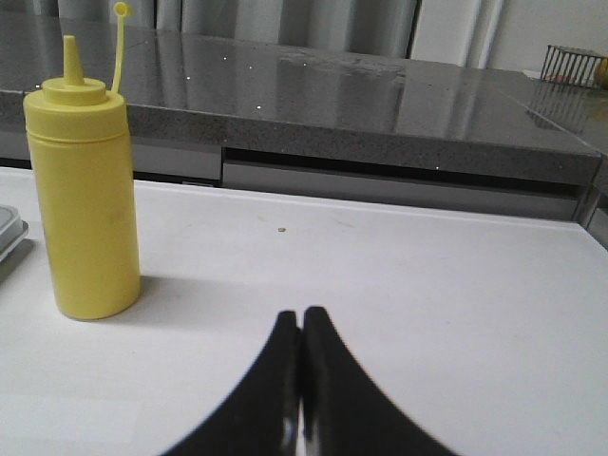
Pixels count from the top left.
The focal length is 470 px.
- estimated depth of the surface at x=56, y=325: 349 millimetres
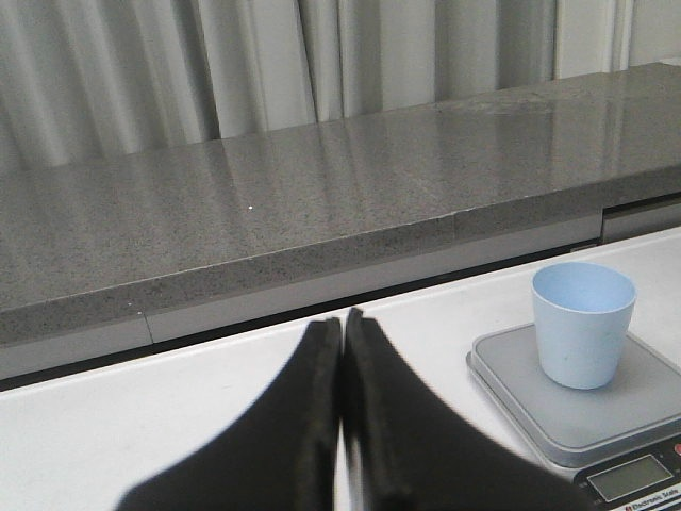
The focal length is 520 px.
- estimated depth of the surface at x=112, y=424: 506 millimetres
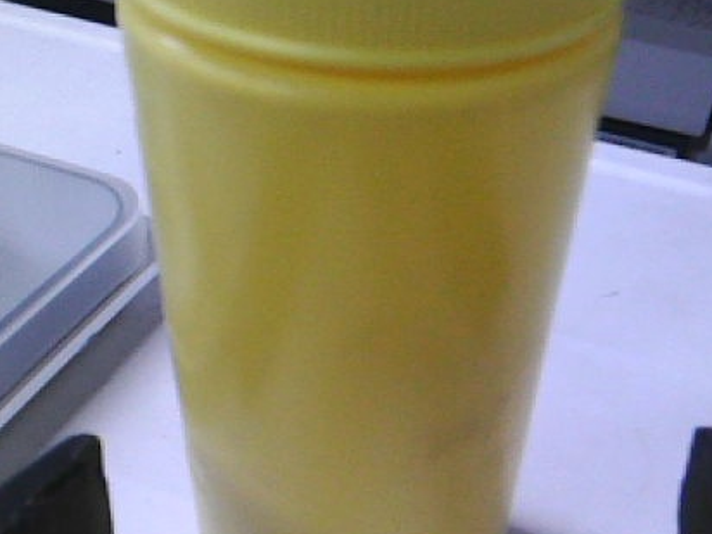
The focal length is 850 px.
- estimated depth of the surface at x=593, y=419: 240 millimetres
